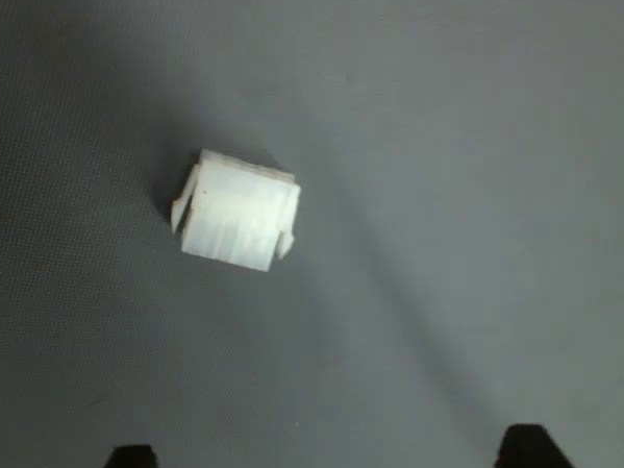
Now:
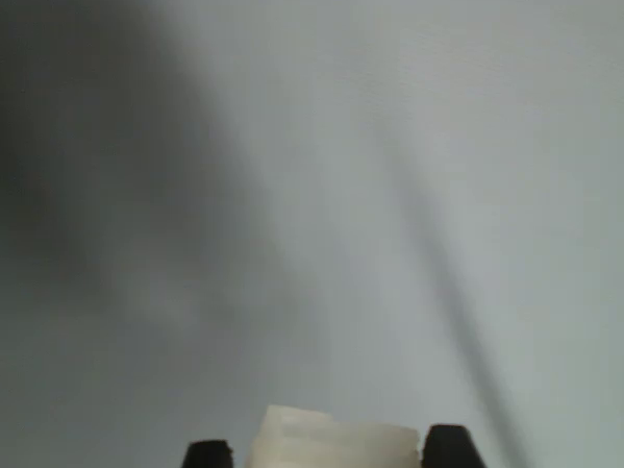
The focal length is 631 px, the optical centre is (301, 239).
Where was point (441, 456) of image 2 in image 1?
on the gripper
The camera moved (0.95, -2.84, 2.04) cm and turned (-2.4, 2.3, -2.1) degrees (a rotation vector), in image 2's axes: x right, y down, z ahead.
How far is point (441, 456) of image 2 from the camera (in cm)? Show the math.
Same point in image 1: it moves with the camera, so can't triangulate
Depth by eye ≈ 9.9 cm
